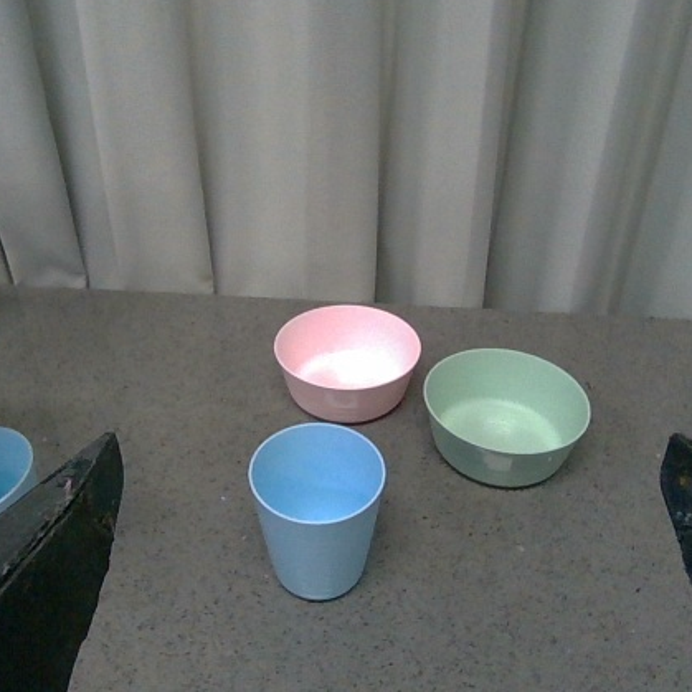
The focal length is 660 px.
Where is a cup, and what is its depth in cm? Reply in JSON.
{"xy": [317, 476], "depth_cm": 41.4}
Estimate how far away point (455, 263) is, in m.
0.662
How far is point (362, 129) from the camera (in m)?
0.598
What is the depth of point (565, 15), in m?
0.559
